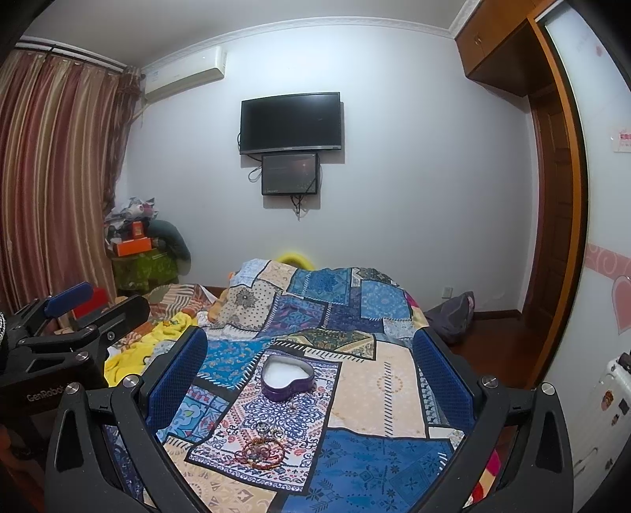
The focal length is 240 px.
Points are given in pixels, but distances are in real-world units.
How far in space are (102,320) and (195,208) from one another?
6.437ft

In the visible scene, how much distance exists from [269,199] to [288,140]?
1.466ft

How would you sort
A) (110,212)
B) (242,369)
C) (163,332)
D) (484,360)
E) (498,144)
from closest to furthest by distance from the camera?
(242,369) → (163,332) → (484,360) → (498,144) → (110,212)

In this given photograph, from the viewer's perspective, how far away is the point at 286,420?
0.329m

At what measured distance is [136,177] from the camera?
1841 millimetres

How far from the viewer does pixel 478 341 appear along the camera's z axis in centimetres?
143.3

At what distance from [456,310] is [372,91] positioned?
5.479ft

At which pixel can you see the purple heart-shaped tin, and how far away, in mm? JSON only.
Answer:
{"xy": [288, 377], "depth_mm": 418}

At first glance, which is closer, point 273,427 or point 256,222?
point 273,427

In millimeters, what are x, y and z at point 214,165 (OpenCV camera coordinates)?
(-730, -752, 1721)

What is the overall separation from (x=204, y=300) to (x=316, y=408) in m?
1.022

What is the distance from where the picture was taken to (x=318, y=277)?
1.071 meters

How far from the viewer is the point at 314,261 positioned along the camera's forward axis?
1795mm

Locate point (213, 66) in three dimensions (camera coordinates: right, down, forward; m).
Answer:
(-0.753, -1.555, 1.383)

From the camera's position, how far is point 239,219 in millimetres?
1794

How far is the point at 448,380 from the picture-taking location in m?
0.078

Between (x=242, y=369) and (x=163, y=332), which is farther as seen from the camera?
(x=163, y=332)

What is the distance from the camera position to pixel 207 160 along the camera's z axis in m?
1.719
